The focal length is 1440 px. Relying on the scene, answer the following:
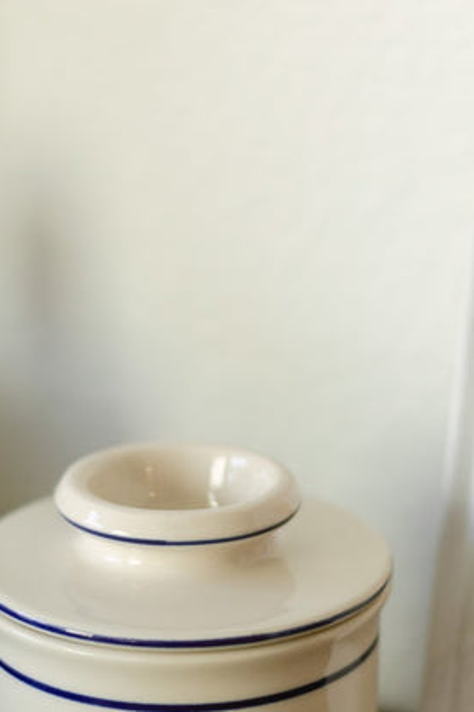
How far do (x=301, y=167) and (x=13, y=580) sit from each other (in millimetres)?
190

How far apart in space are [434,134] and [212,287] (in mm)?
102

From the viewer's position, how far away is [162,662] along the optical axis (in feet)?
1.25

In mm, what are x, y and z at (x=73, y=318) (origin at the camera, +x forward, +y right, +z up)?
(573, -65, 15)

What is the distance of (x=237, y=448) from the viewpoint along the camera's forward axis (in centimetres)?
46

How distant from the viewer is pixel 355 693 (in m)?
0.42

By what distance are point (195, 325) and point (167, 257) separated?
0.09 ft

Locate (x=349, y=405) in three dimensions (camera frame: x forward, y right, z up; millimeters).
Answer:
(538, 42, -19)

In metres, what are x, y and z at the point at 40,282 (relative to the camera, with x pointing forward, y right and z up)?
(0.57, -0.08, 0.03)

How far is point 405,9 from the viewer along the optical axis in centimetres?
49

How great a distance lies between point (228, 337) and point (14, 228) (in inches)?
3.9

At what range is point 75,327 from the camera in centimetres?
57

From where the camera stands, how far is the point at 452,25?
488 millimetres

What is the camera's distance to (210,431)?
0.56 meters

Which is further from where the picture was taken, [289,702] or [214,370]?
[214,370]

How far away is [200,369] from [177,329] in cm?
2

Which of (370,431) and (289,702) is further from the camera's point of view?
(370,431)

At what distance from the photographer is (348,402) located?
1.76 feet

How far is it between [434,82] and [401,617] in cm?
20

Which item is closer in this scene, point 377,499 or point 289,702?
point 289,702

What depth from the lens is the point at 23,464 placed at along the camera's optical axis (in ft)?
1.97
